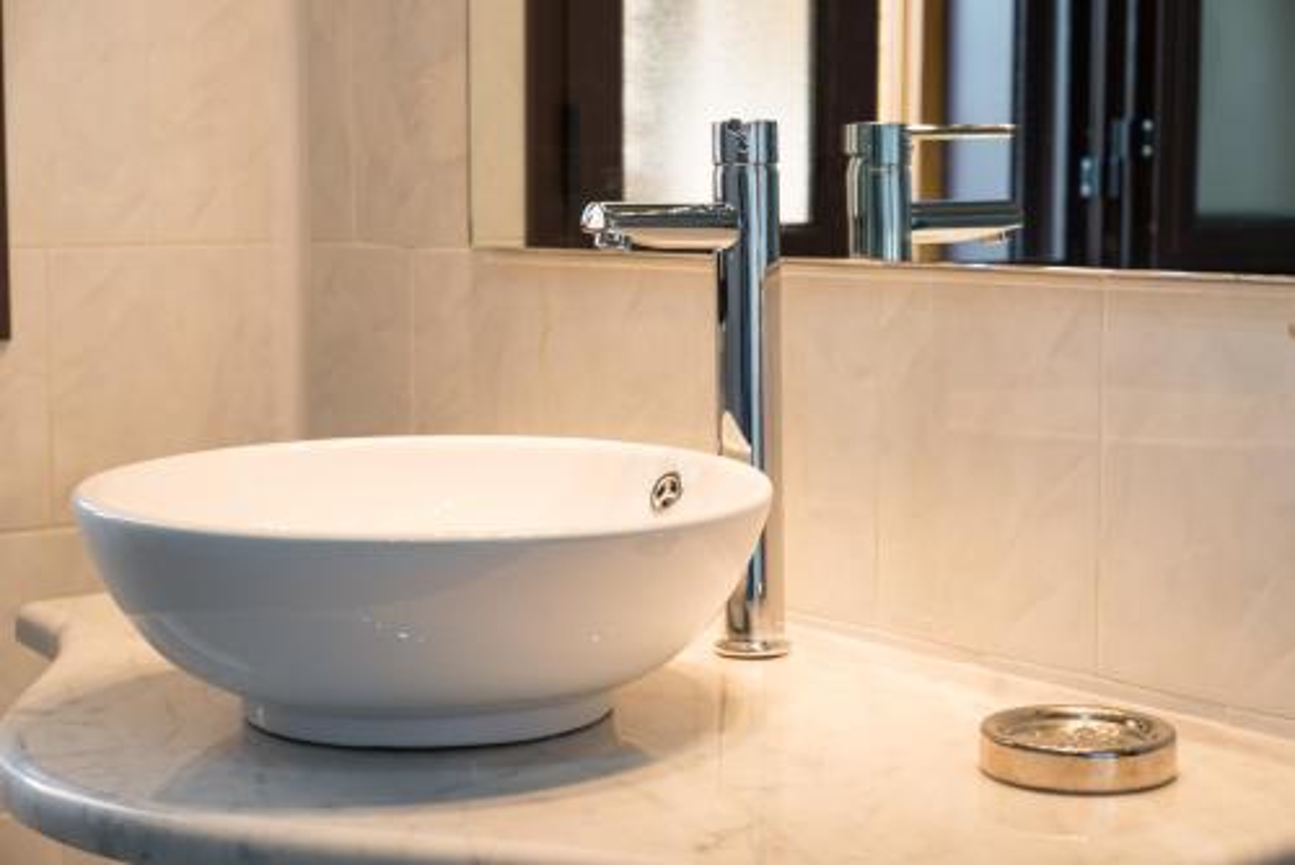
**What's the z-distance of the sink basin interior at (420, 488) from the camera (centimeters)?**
220.5 cm or so.

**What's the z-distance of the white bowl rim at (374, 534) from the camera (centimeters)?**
180.8 cm or so.

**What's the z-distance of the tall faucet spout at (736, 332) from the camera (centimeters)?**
214.7 cm or so.

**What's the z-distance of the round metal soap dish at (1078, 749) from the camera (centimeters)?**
184.1 cm or so.

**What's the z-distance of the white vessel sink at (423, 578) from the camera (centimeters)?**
180.6 cm or so.

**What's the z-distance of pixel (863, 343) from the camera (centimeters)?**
220.4 cm or so.

